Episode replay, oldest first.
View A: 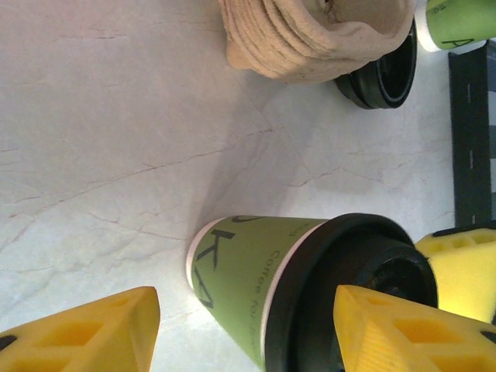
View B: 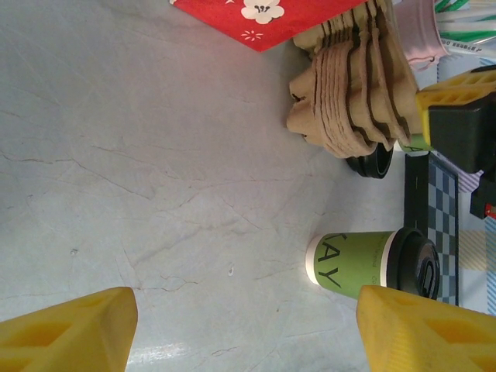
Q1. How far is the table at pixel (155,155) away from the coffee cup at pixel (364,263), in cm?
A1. 21.9 cm.

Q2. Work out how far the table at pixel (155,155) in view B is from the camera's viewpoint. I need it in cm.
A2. 24.1 cm.

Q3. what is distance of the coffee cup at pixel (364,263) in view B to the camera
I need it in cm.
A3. 29.4 cm.

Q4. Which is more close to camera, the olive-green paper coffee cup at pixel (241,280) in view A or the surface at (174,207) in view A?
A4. The olive-green paper coffee cup at pixel (241,280) in view A.

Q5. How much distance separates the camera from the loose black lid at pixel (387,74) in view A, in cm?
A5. 27.5 cm.

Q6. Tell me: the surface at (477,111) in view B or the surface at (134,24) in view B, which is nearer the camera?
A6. The surface at (477,111) in view B.

